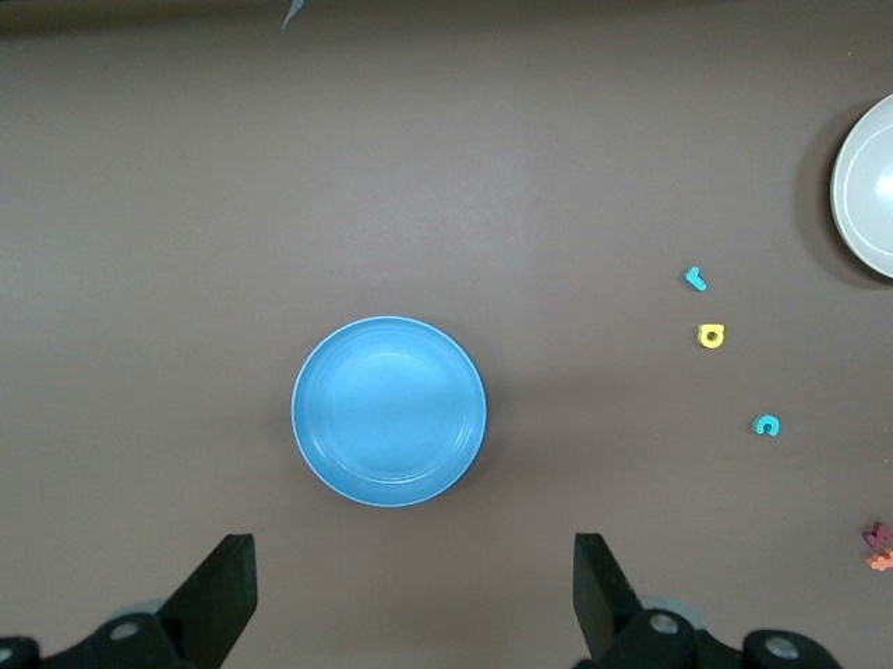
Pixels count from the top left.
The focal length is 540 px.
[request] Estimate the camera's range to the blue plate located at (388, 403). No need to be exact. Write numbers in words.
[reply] fifty-seven centimetres
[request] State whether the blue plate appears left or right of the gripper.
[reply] left
